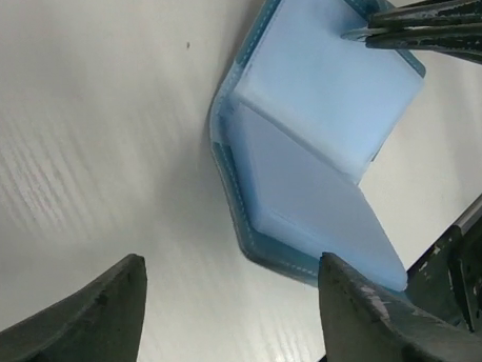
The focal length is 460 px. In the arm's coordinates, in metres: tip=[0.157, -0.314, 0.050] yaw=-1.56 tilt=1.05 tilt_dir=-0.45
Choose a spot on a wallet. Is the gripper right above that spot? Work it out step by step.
Wallet: pixel (314, 96)
Where the gripper would land: (166, 254)
Gap right in the image ≈ 0.067 m
Gap up in the image ≈ 0.069 m
Image right, in the arm's axes = (cos(yaw), sin(yaw)) = (cos(-1.56), sin(-1.56)) = (0.011, -1.000)
Image up, in the arm's axes = (-sin(yaw), cos(yaw)) = (1.000, 0.011)
Move = gap right * image right + gap up * image up = 0.067 * (0.011, -1.000) + 0.069 * (1.000, 0.011) = (0.070, -0.066) m
New position = tip + move = (0.157, -0.314) + (0.070, -0.066) = (0.227, -0.380) m
Length of the move = sqrt(0.070^2 + (-0.066)^2) = 0.096 m
Lined up (within 0.02 m)? 0.096 >= 0.02, so no
